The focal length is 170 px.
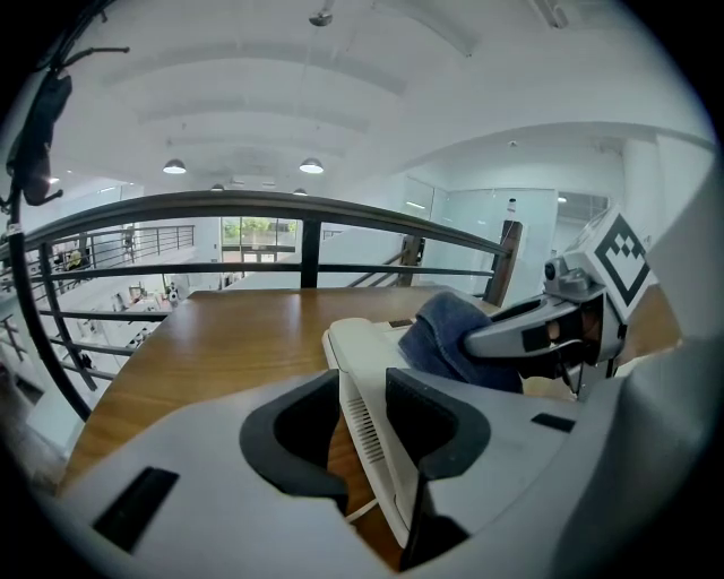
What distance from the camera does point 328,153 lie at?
4.614 m

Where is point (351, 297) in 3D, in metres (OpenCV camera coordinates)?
(-0.050, 0.027, 0.544)

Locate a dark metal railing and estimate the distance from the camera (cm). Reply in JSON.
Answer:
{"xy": [306, 244], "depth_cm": 55.6}

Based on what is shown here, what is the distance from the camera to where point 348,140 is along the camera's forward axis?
428.3cm

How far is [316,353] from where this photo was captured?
27.5 centimetres

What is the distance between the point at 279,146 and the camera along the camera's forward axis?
4.063 metres

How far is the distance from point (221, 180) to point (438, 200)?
746.4cm

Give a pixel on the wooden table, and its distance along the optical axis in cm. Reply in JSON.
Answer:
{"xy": [215, 352], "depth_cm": 21.8}

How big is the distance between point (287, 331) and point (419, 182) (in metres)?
5.537

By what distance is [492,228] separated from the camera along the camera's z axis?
12.846 feet

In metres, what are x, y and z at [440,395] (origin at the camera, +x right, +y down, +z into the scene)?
(0.035, 0.051, 0.071)

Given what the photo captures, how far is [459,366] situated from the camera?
14.1cm

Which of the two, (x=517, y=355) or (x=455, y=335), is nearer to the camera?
(x=517, y=355)

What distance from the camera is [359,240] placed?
2.387 metres

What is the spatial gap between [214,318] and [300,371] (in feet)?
0.844

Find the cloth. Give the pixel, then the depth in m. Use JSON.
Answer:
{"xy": [450, 333], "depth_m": 0.153}

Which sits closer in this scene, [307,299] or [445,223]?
[307,299]

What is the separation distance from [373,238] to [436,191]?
3.917 metres

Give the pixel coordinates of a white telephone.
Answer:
(364, 361)

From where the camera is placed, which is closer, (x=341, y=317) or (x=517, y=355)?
(x=517, y=355)

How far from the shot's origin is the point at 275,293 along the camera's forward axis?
484 mm
